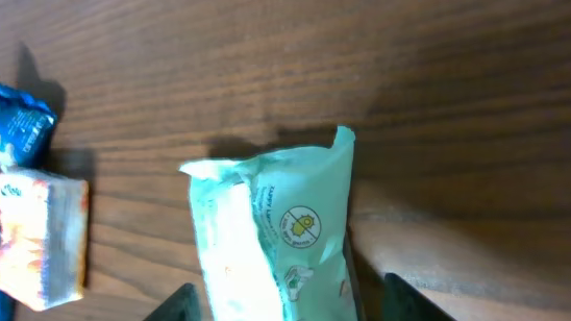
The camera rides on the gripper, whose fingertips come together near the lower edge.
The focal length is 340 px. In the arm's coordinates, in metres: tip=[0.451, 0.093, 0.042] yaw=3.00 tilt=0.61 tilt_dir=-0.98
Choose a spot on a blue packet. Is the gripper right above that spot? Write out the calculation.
Blue packet: at (7, 121)
Spot straight below the gripper: (290, 301)
Gap right in the picture ≈ -0.190 m
Gap up in the picture ≈ 0.072 m
Picture right, in the arm's axes = (cos(yaw), sin(yaw)) = (cos(3.00), sin(3.00)) = (-0.990, 0.141)
Picture up, in the arm's axes = (-sin(yaw), cos(yaw)) = (-0.141, -0.990)
Move = gap right × picture right + gap up × picture up = -0.190 × (-0.990, 0.141) + 0.072 × (-0.141, -0.990) = (0.178, -0.098) m
Target = tip + move = (0.451, 0.093) + (0.178, -0.098) = (0.629, -0.005) m
Distance to move = √(0.178² + (-0.098)²) = 0.203 m
Lined up (within 0.02 m)? 0.203 ≥ 0.02, so no
